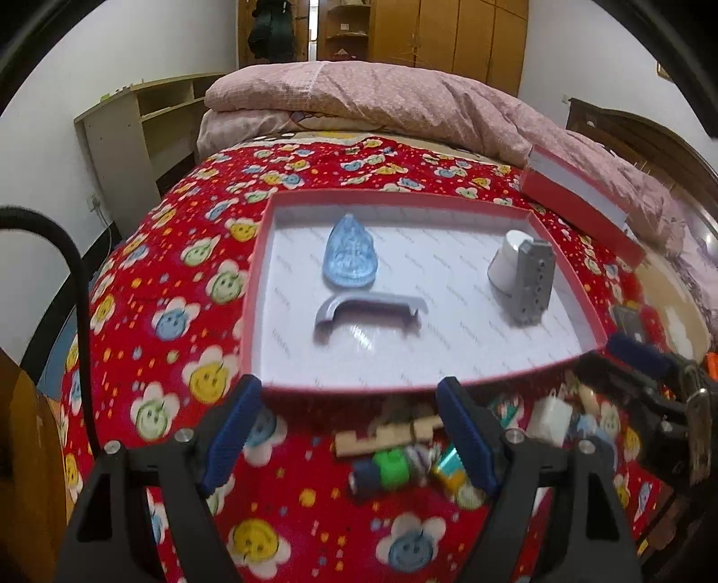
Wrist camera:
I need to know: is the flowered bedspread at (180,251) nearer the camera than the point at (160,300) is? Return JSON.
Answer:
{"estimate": false}
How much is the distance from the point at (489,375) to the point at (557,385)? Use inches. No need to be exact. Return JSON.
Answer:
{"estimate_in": 3}
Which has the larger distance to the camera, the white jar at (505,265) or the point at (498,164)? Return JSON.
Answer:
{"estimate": "point at (498,164)"}
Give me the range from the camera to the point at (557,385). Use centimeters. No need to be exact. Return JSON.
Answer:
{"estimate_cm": 17}
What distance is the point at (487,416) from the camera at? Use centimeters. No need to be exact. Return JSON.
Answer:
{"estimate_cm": 8}
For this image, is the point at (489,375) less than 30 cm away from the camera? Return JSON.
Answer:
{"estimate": true}
